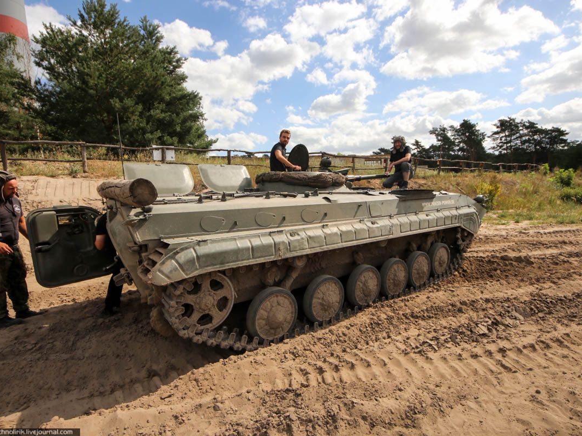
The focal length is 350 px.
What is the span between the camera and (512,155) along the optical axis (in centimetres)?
4675

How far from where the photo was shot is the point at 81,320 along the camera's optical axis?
4.84 m

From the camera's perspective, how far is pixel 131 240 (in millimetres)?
3328

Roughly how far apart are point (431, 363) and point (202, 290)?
2419 millimetres

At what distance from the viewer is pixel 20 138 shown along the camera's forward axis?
19.3 m

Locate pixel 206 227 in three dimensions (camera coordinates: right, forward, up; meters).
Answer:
(-0.85, 3.57, -0.10)

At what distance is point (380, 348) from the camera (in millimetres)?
3920

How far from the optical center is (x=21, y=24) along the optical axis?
80.9 ft

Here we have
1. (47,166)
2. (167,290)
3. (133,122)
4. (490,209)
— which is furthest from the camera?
(133,122)

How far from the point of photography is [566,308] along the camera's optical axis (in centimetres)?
489

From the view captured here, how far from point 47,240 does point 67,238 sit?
234 millimetres

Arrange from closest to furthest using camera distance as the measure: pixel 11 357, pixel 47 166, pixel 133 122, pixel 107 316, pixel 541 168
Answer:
pixel 11 357 → pixel 107 316 → pixel 47 166 → pixel 133 122 → pixel 541 168

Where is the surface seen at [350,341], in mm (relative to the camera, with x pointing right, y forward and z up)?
(685, 4096, -1432)

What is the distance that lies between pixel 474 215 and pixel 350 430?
5515 mm

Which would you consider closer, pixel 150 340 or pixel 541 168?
pixel 150 340

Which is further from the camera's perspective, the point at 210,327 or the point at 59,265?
the point at 59,265

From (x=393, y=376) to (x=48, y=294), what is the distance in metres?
5.66

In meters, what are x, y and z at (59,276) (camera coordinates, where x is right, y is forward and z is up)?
(-2.82, 4.30, -0.71)

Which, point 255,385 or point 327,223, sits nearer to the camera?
point 255,385

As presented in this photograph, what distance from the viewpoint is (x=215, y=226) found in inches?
143

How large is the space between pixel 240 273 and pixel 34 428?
215cm

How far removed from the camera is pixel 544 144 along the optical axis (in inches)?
1795

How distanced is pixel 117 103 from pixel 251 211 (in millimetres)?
17548
